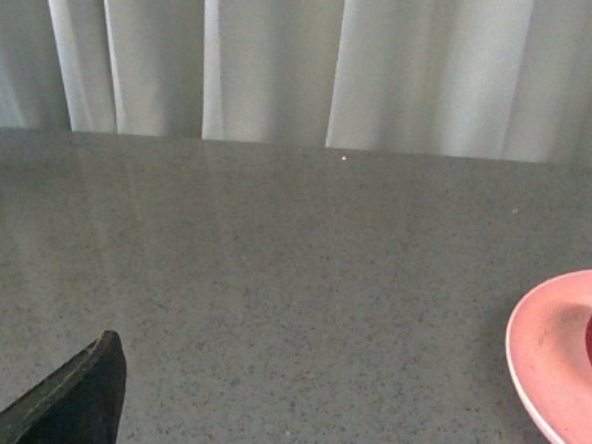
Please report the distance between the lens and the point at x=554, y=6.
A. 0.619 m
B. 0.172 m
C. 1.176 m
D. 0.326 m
A
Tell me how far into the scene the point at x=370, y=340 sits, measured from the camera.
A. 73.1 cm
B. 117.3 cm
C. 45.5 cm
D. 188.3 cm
C
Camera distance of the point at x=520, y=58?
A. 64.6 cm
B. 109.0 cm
A
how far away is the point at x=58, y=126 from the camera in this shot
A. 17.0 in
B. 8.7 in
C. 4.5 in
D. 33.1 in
D
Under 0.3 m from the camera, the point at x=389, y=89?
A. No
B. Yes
A
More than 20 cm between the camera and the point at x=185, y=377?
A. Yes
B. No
A
